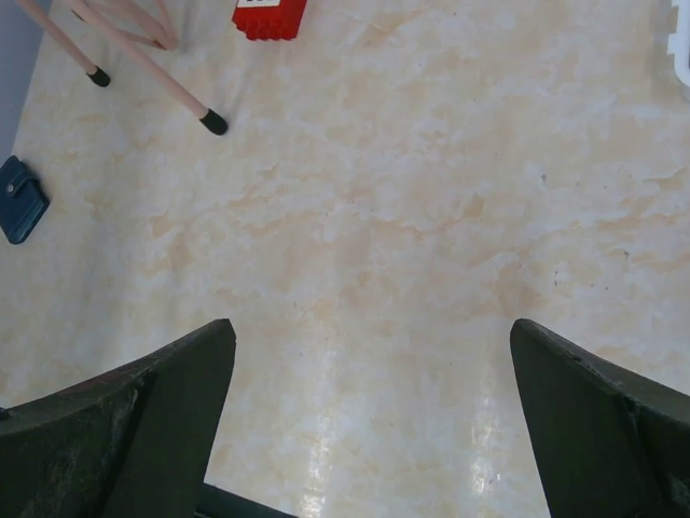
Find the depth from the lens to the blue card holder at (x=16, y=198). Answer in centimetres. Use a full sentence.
The range from the camera to the blue card holder at (x=16, y=198) is 64.2 cm.
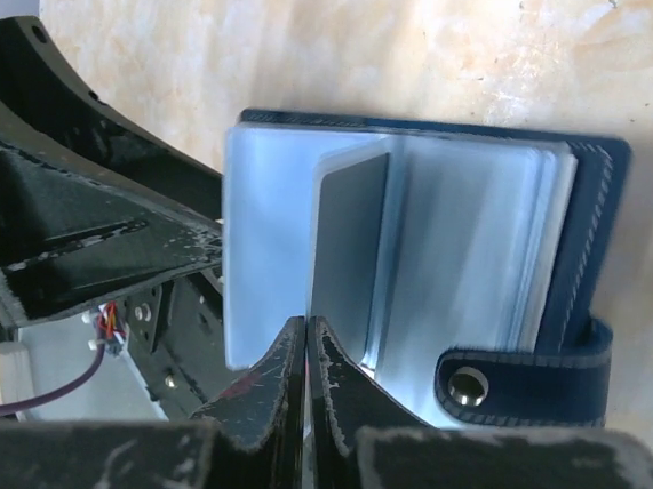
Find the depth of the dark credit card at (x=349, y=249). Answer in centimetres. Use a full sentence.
The range from the camera to the dark credit card at (x=349, y=249) is 15.9 cm.
